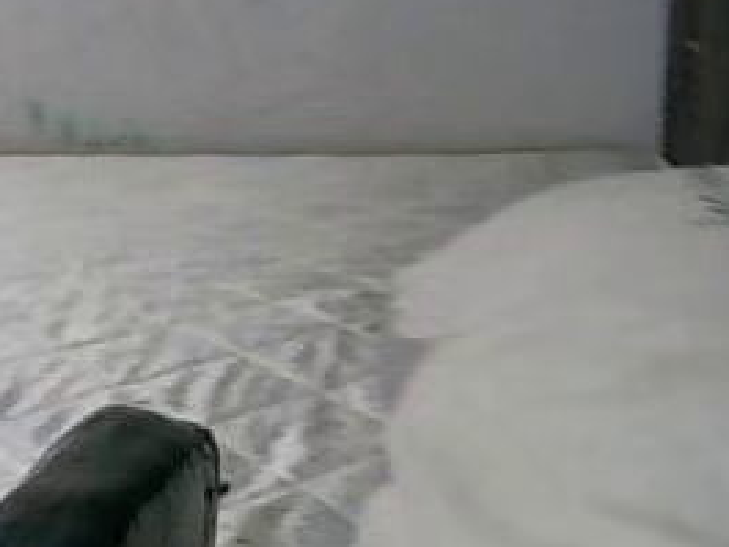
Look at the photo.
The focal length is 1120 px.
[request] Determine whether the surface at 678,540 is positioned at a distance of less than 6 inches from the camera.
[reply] No.
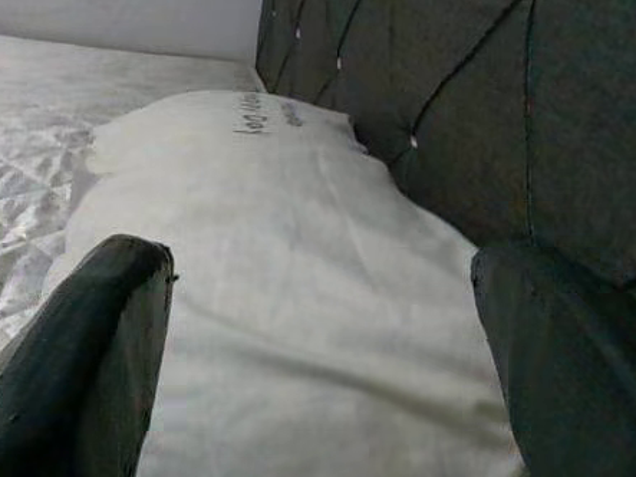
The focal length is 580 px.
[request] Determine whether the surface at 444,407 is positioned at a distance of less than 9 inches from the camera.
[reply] No.
